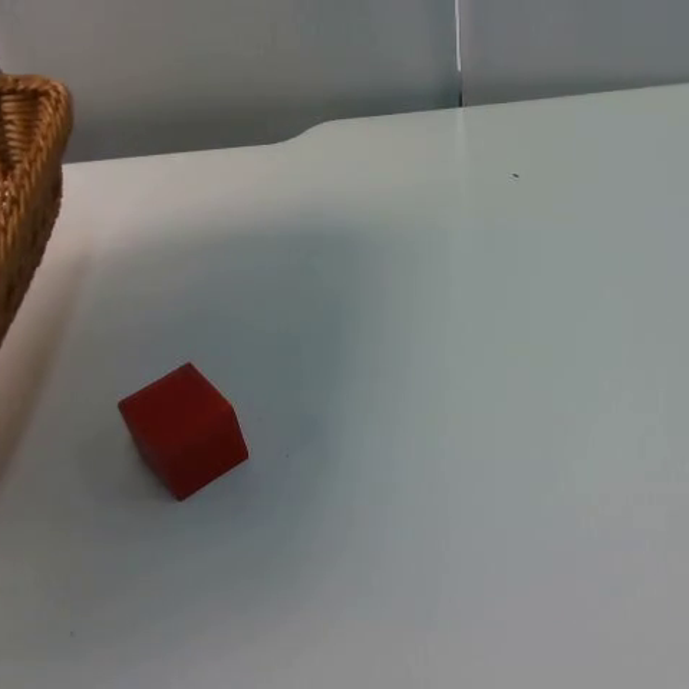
1. What gripper opening do I need for the cube? Reply in plain English.
Close to 61 mm.
2. Let me know the depth of the basket. Reply in plain English.
557 mm or so.
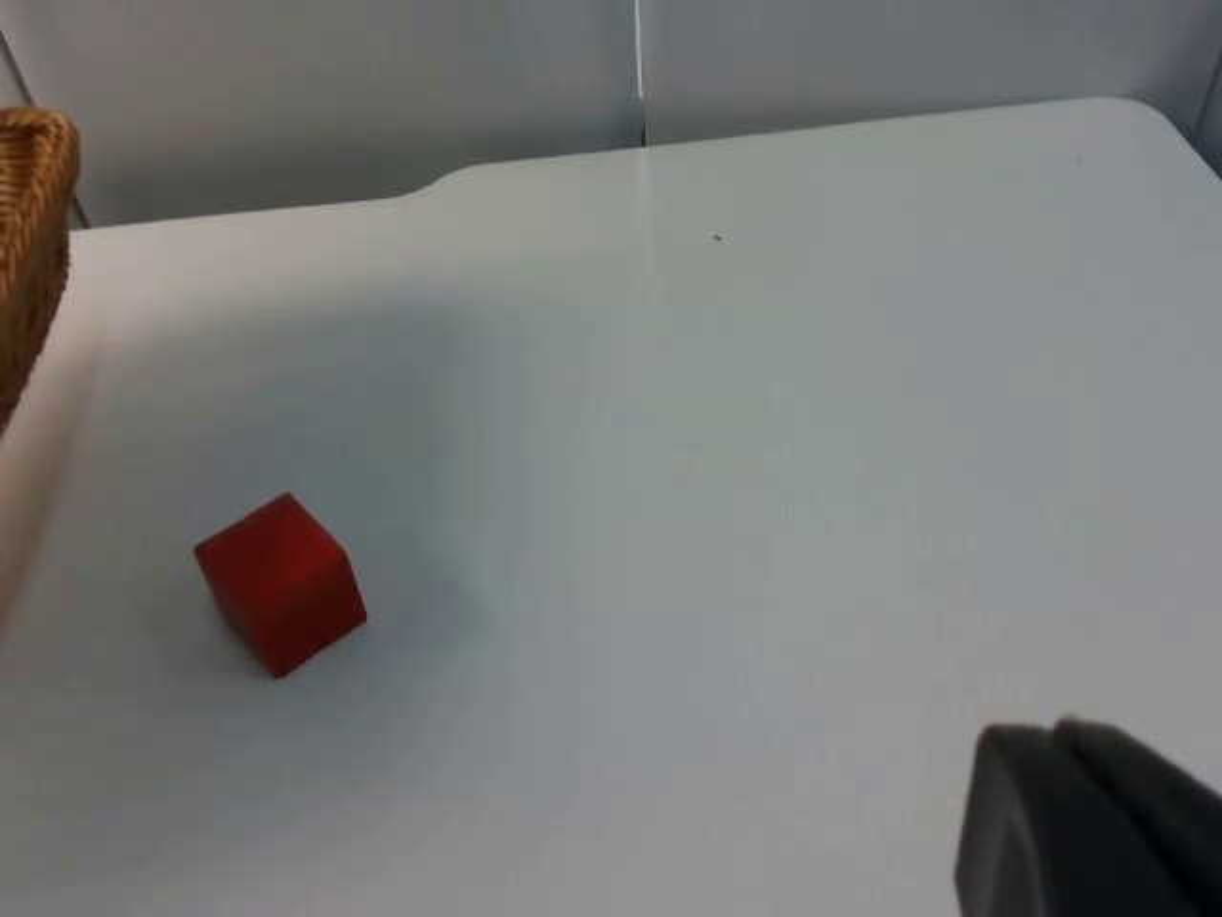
3. Let me know the depth of the cube. Reply in plain English.
498 mm or so.
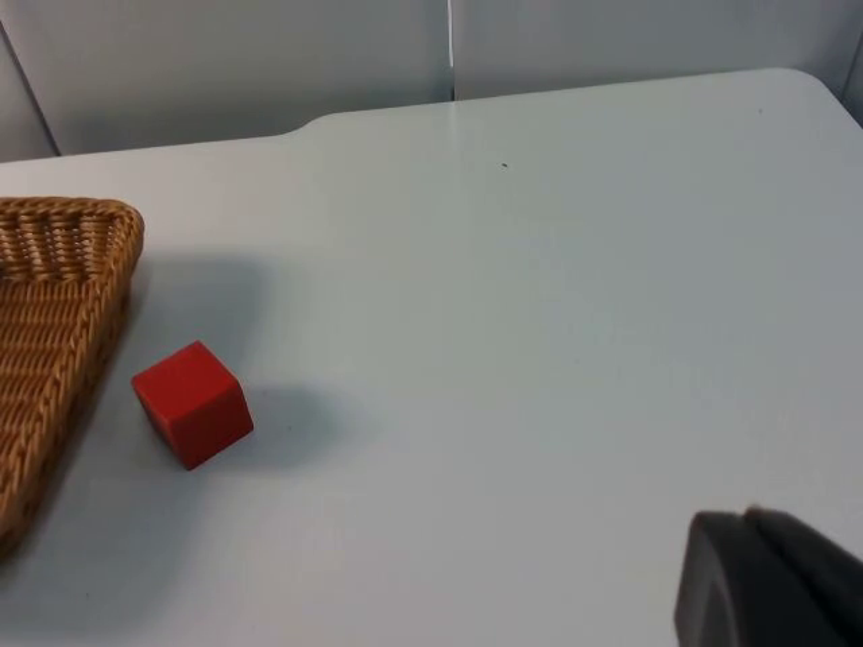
4. Let me know the depth of the cube. Reply in plain English.
496 mm or so.
